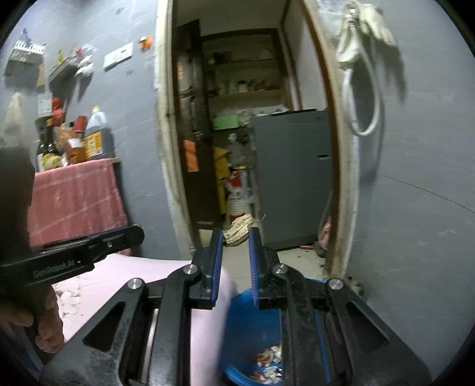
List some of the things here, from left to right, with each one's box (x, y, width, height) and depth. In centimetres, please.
- white wall switch: [103, 42, 30, 27]; 54.8 cm
- wooden door: [173, 20, 48, 226]; 142.8 cm
- green box: [213, 115, 26, 15]; 170.3 cm
- gray refrigerator: [249, 110, 83, 139]; 99.8 cm
- white shower hose: [342, 25, 39, 112]; 54.2 cm

